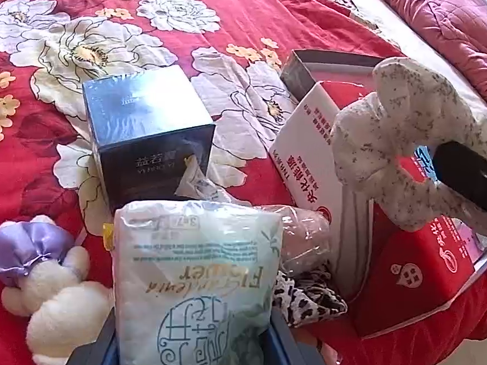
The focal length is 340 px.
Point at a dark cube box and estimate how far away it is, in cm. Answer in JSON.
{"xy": [149, 121], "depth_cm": 19.9}
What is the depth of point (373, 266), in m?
0.207
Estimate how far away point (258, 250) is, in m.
0.102
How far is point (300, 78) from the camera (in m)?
0.327
